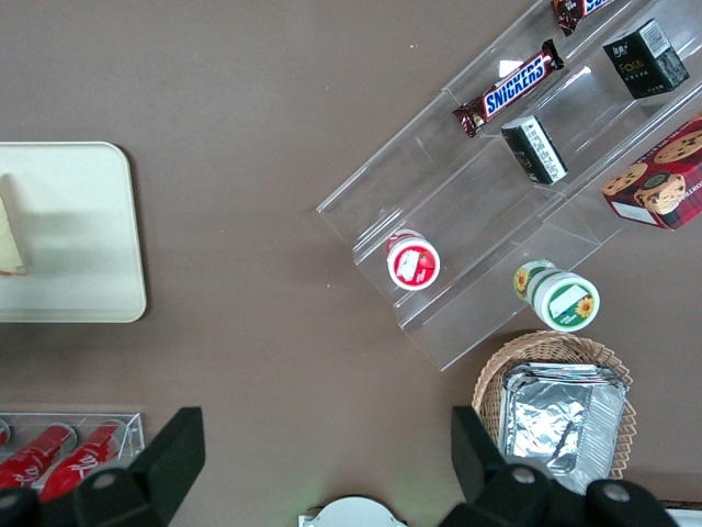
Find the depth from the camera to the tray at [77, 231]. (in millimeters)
The tray at [77, 231] has a depth from the camera of 607 millimeters.
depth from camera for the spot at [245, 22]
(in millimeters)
Seen from the camera, the spot at [245, 22] lies at a depth of 534 millimeters.
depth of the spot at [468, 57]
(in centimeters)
Looking through the camera, the spot at [468, 57] is about 53.7 centimeters away.
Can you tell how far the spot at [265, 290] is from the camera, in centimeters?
In this image, the depth of the spot at [265, 290] is roughly 61.9 centimeters.
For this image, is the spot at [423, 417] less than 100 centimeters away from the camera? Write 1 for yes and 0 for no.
1
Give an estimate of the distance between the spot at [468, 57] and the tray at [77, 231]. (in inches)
A straight line from the spot at [468, 57] to the tray at [77, 231] would be 22.4 inches long.
